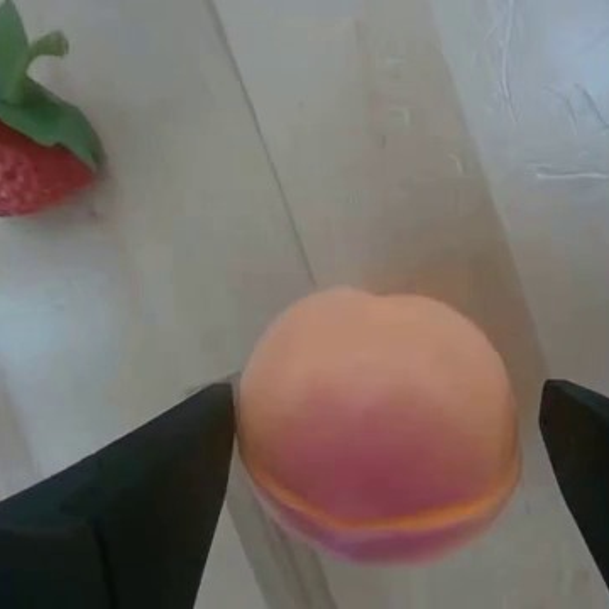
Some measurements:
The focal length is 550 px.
Question: from the fingertips, is the pink peach seen at (376, 422) under 50 mm away
Reply YES or NO.
Answer: YES

Question: Is the gripper more to the left than the tiny strawberry seen at (7, 144) is? Reply YES or NO.
Answer: NO

Question: Approach-axis distance from fingertips to the tiny strawberry seen at (7, 144), please. Roughly is fine.
Answer: Around 21 mm

